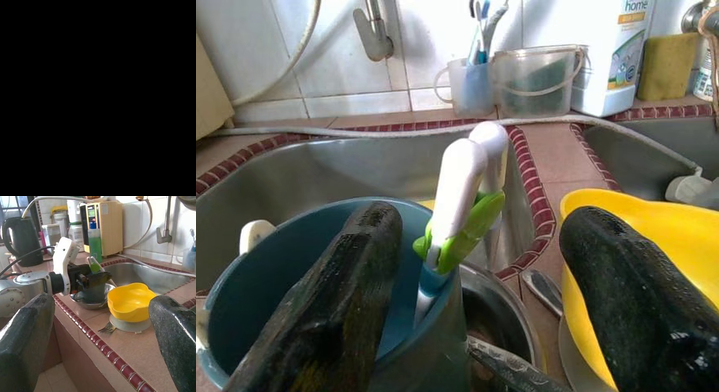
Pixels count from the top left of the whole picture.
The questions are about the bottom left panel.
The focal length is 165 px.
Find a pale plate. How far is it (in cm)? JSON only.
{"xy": [129, 324], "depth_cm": 34.6}
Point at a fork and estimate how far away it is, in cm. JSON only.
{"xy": [107, 327], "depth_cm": 37.6}
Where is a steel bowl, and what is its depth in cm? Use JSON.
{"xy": [92, 301], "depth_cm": 43.7}
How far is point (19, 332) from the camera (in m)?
0.061
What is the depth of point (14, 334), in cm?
6.0
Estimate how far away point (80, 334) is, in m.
0.397
